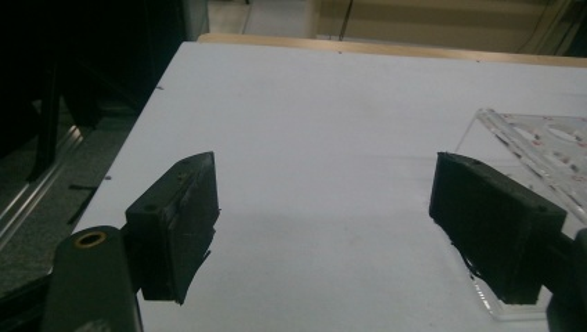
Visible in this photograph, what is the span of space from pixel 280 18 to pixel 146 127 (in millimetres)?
2941

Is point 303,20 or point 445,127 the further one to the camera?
point 303,20

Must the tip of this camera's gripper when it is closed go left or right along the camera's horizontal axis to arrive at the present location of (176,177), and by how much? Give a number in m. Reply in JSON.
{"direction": "left", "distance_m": 0.040}

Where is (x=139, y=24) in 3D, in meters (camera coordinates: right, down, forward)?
(-0.595, -0.547, 1.150)

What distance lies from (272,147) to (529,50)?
71.83 inches

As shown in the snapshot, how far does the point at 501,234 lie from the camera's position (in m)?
0.074

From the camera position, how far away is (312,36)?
154.8cm

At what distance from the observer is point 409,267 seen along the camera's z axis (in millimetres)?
165

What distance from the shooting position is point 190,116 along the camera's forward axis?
25.3 cm

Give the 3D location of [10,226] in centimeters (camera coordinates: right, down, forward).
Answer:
(-87.4, 18.6, 92.1)

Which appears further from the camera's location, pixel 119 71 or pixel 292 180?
pixel 119 71

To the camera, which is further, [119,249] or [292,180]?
[292,180]

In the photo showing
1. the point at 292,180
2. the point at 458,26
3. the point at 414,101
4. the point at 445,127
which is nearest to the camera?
the point at 292,180

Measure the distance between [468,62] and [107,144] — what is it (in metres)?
1.325

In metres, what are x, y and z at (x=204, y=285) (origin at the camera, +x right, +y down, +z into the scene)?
(-0.044, 0.058, 0.146)

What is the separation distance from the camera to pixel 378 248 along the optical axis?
6.80 inches

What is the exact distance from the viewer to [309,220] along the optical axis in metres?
0.183

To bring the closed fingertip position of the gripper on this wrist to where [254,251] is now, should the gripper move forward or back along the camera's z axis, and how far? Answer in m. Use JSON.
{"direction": "forward", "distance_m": 0.052}

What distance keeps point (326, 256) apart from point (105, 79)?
4.511ft

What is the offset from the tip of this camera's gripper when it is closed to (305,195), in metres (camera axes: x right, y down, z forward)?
(-0.002, 0.018, 0.087)

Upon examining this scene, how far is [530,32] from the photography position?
145.2 cm

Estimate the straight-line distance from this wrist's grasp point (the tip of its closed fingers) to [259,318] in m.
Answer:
0.077

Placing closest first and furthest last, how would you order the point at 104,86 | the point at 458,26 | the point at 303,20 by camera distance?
the point at 104,86 → the point at 458,26 → the point at 303,20

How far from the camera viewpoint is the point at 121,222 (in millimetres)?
169

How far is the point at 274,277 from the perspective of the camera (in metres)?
0.154

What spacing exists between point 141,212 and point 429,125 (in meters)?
0.273

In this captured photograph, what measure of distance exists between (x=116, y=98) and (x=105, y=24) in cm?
31.5
